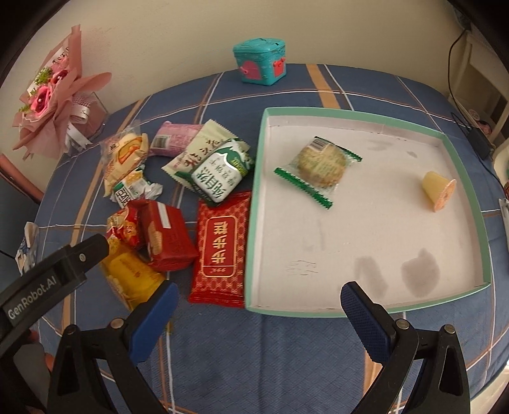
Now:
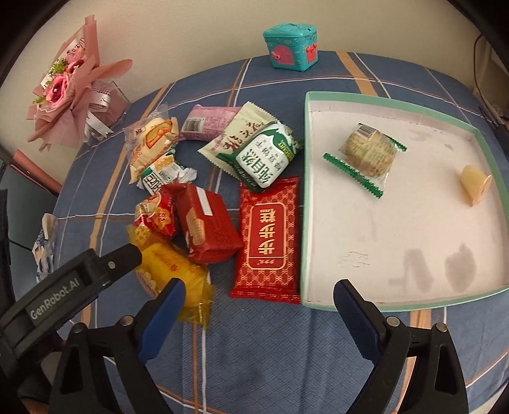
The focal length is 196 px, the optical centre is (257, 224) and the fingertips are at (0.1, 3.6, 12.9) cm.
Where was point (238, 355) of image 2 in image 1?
[198, 355]
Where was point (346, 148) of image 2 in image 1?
[298, 162]
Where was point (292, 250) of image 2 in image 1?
[241, 259]
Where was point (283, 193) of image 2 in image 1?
[236, 207]
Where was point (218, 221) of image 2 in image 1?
[175, 233]
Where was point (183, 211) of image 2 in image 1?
[146, 224]
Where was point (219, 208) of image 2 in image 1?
[177, 221]
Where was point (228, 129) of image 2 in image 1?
[189, 146]
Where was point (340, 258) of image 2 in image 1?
[287, 266]
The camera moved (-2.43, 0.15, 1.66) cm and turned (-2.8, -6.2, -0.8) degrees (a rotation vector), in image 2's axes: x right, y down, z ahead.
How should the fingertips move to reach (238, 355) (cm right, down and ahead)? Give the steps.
Match in image 1: (198, 355)
Lens distortion: too large to triangulate
Estimated depth ≈ 14.5 cm
Right of the camera ≈ -1.7 cm
Down from the camera ≈ 11.5 cm
Offset = (right, down, depth) − fingertips = (-1.7, 11.5, 14.5) − (0.1, 3.6, 12.9) = (-1.8, 7.9, 1.6) cm
Between the fingers? no
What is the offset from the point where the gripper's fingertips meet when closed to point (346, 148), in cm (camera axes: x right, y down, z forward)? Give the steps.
Match in image 1: (298, 162)
Lens distortion: too large to triangulate
Estimated depth ≈ 16.4 cm
Right of the camera ≈ 8.5 cm
Down from the camera ≈ -7.3 cm
Offset = (right, down, depth) − fingertips = (8.5, -7.3, 16.4) − (0.1, 3.6, 12.9) = (8.4, -10.9, 3.5) cm
Between the fingers? no
